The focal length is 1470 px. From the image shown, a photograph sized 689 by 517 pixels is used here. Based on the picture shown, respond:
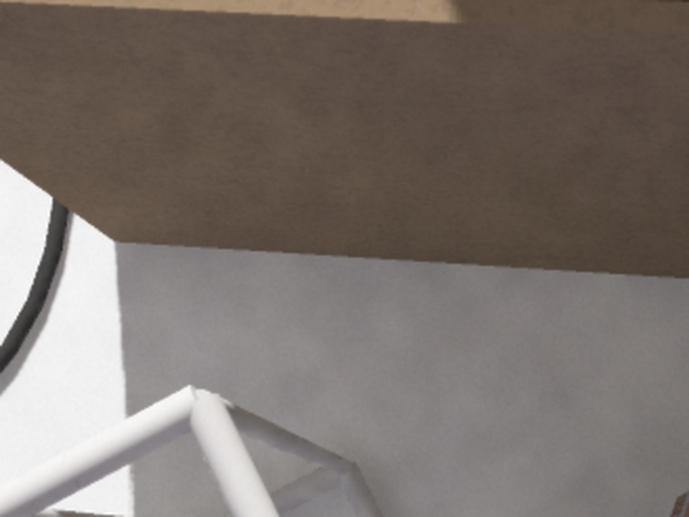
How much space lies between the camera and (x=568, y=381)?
0.46 meters

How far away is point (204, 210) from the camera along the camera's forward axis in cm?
43.3

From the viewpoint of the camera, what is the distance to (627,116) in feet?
1.00

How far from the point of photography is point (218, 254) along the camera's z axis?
0.49 metres
